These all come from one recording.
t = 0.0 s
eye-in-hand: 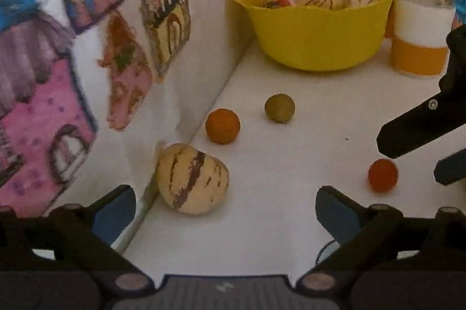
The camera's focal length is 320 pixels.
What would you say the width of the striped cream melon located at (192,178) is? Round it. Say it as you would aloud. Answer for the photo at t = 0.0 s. five centimetres
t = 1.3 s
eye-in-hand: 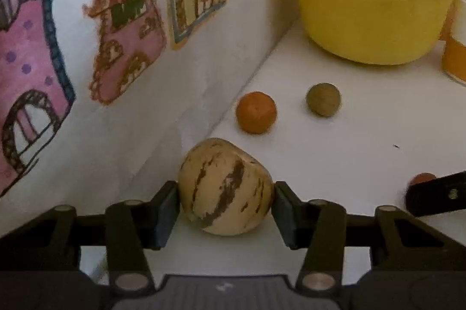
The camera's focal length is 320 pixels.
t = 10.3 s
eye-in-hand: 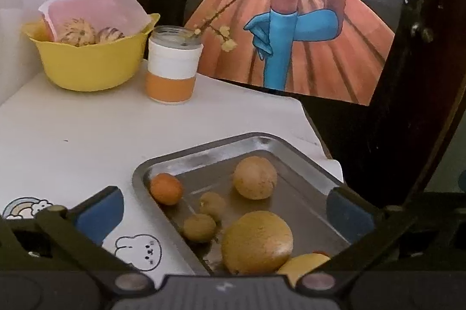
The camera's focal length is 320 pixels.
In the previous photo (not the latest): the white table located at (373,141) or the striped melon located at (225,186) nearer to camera the striped melon
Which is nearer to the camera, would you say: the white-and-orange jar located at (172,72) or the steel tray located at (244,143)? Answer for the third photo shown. the steel tray
